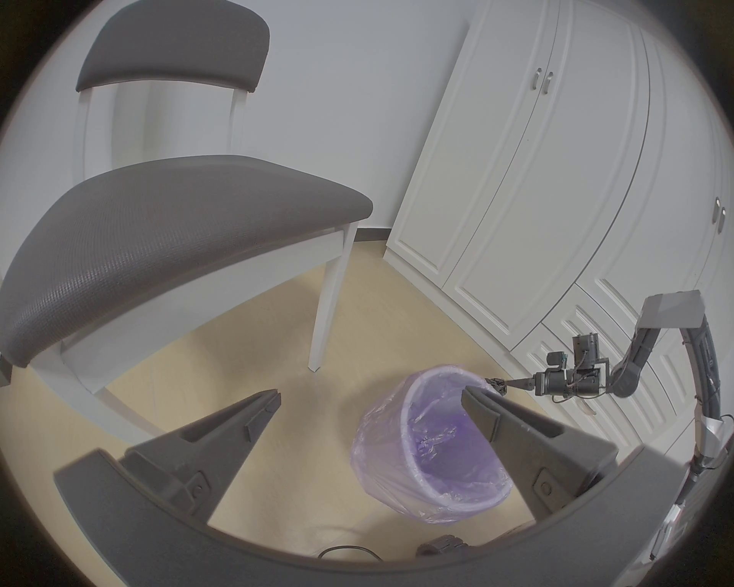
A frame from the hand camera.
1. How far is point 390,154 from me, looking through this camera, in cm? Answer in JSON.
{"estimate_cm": 89.7}
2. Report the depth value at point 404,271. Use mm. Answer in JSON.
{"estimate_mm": 1013}
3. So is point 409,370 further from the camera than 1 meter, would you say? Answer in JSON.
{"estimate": false}
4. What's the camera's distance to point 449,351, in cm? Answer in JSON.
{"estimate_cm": 70.0}
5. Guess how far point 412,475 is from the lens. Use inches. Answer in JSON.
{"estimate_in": 7.0}
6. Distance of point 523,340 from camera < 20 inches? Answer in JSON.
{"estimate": false}
